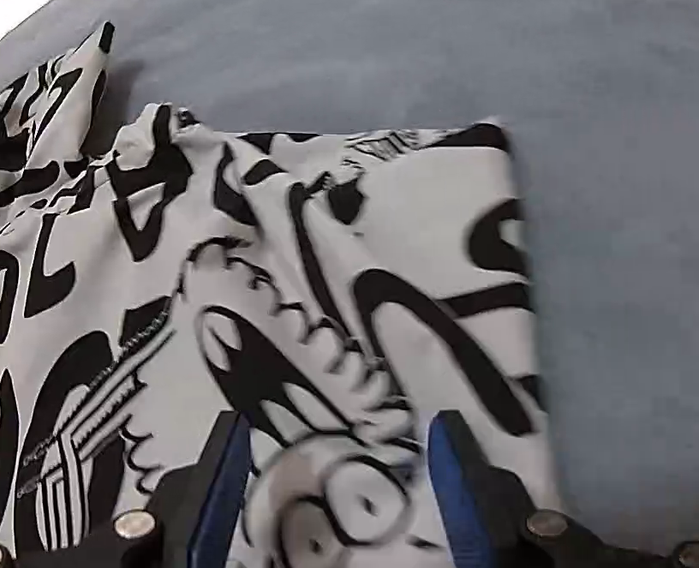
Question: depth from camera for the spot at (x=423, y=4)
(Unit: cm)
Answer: 29.8 cm

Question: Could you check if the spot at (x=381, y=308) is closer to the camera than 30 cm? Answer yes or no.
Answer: yes

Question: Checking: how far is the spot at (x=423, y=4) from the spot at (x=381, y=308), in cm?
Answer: 23.9 cm

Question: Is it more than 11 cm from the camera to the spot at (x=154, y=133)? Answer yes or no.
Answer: yes

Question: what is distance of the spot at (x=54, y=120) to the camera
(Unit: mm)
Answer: 309 mm

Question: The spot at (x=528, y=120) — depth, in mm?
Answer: 199 mm

